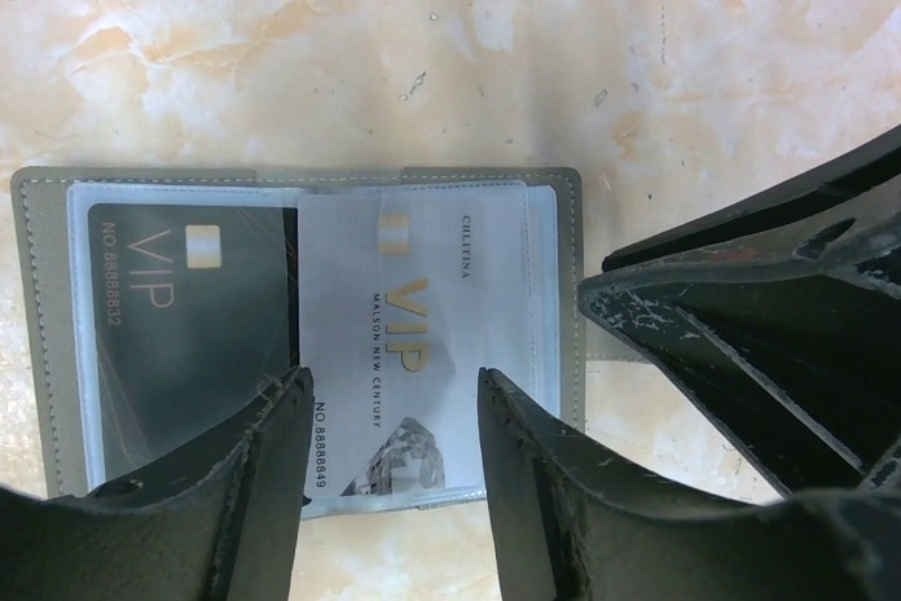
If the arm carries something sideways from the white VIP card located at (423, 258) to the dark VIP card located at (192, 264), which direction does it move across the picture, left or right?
left

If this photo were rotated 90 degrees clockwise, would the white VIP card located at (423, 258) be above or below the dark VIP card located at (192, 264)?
below

